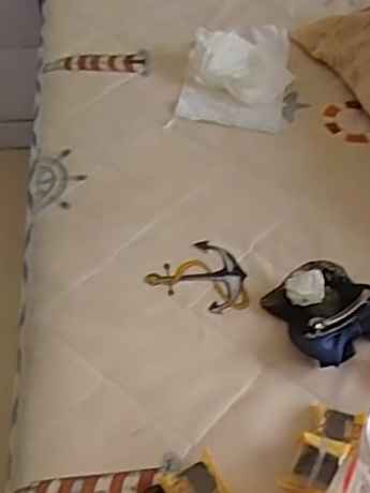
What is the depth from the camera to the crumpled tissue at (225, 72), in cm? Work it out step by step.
Edge pixels: (186, 79), (293, 79)
True size across the line of sight: about 14.8 cm
Size in the image = 293 - 186 = 107 px
Focal length: about 660 px
Distance = focal length * true size / size in the image = 660 * 14.8 / 107 = 91.3 cm
